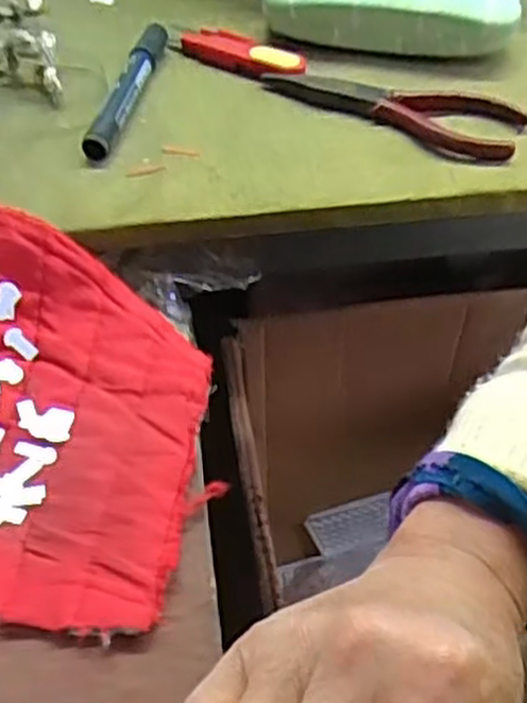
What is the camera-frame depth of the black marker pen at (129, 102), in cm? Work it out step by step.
Edge pixels: (164, 26), (89, 163)
Physical span parallel to the image plane ≈ 9.2 cm
Apparent span = sqrt((164 - 89)^2 + (163 - 26)^2) = 156 px
Focal length ≈ 830 px
Distance = focal length * physical span / apparent span = 830 * 9.2 / 156 = 48.9 cm
